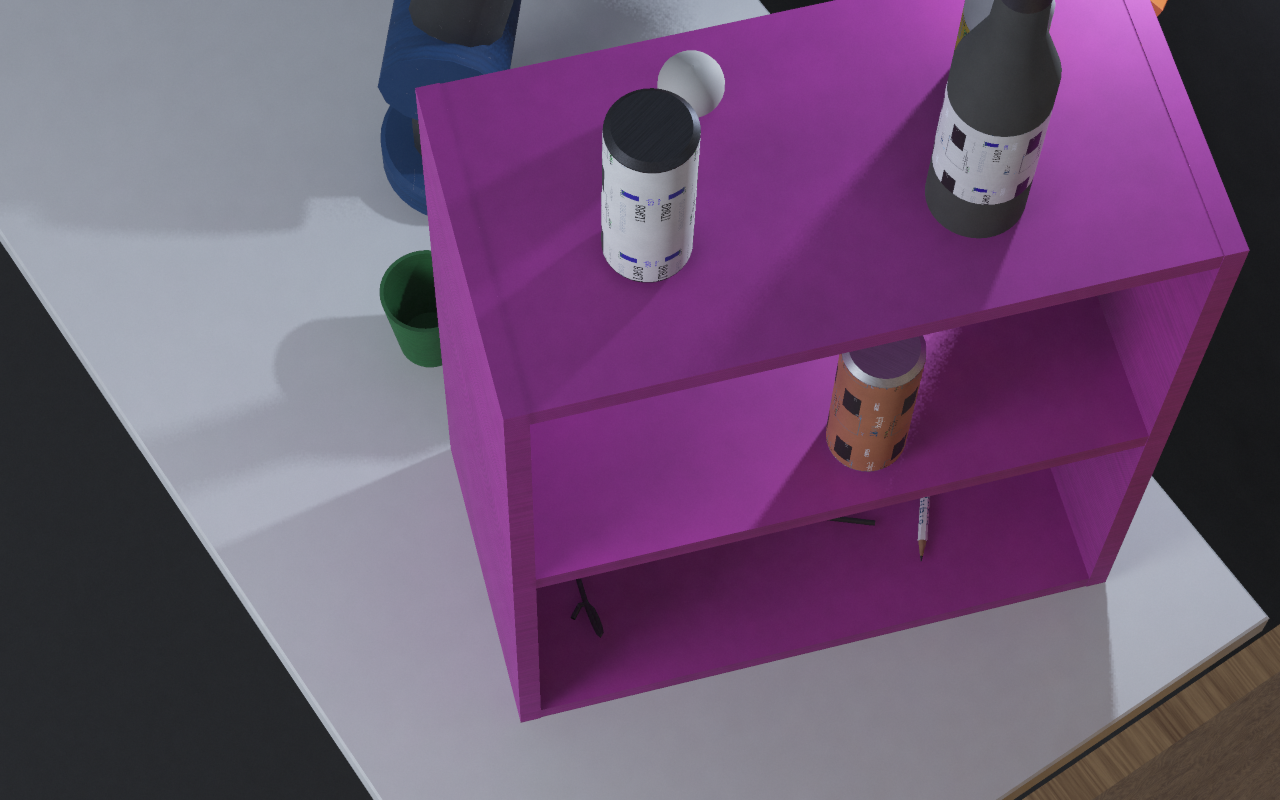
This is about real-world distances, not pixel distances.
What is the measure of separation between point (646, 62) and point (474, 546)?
1.761 ft

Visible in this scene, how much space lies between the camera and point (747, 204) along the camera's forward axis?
1.696 meters

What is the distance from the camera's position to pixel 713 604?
212.2 centimetres

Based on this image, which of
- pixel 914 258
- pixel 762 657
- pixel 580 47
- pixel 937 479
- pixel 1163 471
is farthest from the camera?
pixel 1163 471

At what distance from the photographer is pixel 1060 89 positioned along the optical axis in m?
1.734

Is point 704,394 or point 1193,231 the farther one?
point 704,394

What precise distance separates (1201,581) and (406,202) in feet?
2.224

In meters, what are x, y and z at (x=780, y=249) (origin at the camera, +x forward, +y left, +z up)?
(1.683, -0.082, 0.087)

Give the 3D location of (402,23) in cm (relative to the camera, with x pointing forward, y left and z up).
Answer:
(210.6, 17.3, 27.4)

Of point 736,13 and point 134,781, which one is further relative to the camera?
point 134,781

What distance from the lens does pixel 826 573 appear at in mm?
2134

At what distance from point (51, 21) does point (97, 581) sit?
90.7 cm

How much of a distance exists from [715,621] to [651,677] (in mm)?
64

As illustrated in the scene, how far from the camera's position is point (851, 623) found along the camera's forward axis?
6.947 feet

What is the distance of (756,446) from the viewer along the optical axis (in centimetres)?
190.3

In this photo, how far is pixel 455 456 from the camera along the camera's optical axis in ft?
7.056

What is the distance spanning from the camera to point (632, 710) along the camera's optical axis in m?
2.102

